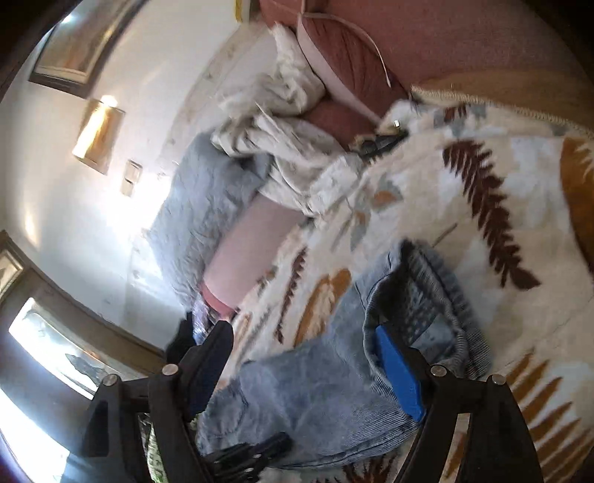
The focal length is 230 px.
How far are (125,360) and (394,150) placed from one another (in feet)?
5.60

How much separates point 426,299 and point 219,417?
18.07 inches

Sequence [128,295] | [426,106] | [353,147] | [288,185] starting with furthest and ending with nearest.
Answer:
[128,295] → [288,185] → [353,147] → [426,106]

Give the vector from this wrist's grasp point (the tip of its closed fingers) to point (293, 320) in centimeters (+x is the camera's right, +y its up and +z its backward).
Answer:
(-1.6, -6.9, -27.5)

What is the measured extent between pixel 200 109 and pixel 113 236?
0.80 m

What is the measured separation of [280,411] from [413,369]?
26.9 centimetres

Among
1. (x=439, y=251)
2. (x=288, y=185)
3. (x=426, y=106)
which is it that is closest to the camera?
(x=439, y=251)

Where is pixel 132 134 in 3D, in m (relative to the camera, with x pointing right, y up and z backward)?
(-0.719, 0.542, -0.656)

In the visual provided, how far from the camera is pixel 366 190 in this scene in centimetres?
37.6

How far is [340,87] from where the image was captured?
1.470 ft

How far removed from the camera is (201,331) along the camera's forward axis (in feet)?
2.81

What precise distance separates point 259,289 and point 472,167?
23.78 inches

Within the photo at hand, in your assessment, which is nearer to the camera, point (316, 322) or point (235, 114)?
point (316, 322)

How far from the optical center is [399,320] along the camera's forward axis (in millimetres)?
187

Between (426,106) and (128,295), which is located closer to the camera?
(426,106)

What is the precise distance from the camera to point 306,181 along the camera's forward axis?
20.18 inches

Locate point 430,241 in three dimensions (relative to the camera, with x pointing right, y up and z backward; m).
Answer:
(0.139, 0.022, -0.218)

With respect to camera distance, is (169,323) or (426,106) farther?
(169,323)

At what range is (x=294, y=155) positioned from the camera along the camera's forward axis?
0.48m

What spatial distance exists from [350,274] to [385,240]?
71 mm

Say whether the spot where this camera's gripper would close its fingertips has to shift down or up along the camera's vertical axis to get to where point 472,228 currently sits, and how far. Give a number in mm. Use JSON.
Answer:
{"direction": "up", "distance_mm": 68}

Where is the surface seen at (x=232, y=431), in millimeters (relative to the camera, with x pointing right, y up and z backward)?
(-131, -322, -328)

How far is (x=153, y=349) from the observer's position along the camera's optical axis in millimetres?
1245

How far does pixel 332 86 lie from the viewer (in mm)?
468

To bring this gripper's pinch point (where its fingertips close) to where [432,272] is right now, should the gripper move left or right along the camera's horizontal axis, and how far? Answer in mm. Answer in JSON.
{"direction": "right", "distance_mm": 109}

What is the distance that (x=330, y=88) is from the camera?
0.48 meters

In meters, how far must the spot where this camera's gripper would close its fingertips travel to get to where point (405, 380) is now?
0.07
